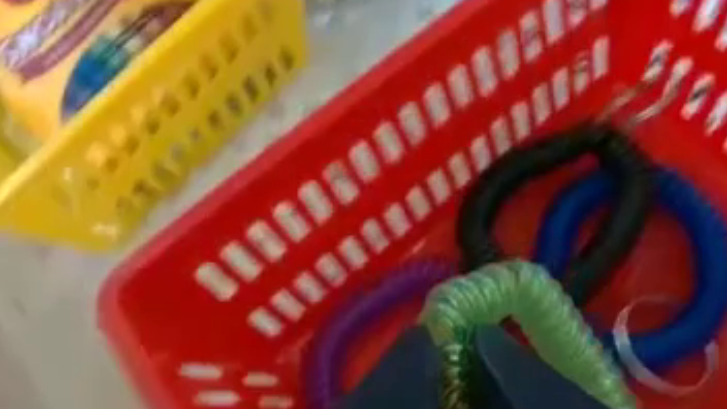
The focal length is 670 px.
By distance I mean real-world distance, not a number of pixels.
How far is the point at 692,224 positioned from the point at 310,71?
0.403ft

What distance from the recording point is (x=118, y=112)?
179 mm

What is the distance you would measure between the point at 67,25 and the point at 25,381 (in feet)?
0.68

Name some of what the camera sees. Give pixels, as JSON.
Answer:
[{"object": "blue ring", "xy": [705, 265]}, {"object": "black ring", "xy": [540, 172]}, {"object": "green coil ring", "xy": [519, 304]}, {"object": "purple ring", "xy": [362, 329]}, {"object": "red basket", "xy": [362, 236]}]

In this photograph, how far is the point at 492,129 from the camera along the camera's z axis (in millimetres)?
174

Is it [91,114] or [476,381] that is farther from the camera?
[91,114]

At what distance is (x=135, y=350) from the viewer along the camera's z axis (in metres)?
0.13

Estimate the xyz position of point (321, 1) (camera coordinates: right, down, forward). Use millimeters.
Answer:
(-14, -67, 230)

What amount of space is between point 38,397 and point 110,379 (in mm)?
40

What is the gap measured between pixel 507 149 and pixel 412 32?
5.7 centimetres

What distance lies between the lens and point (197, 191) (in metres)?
0.21

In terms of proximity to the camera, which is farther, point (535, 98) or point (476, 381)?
point (535, 98)

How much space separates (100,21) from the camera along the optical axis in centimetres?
22.7

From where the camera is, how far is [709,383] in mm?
158

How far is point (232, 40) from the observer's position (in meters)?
0.19

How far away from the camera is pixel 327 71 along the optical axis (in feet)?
0.72

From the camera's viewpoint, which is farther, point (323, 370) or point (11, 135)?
point (11, 135)

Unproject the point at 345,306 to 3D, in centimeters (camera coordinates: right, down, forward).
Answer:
(-0.5, 2.7, 18.0)
